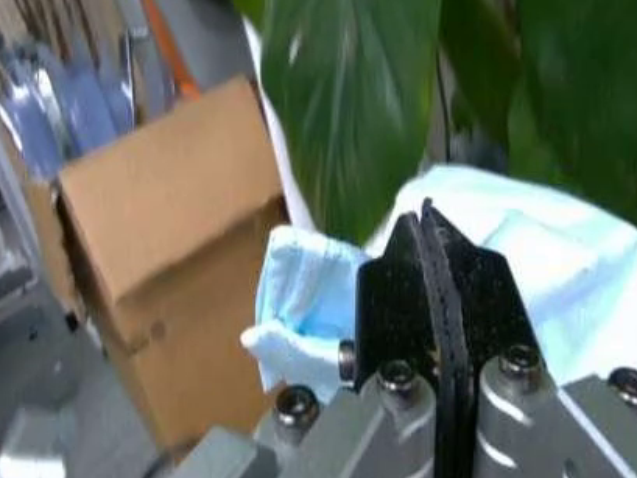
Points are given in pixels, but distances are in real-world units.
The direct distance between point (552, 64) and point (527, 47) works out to 21 millimeters.
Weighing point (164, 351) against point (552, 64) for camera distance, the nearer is point (552, 64).
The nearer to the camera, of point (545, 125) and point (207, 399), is point (545, 125).
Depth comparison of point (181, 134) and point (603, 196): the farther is point (181, 134).
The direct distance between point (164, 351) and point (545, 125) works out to 734 millimeters.
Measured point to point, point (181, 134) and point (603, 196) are 695 millimeters apart.
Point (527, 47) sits 354 millimeters from the camera.
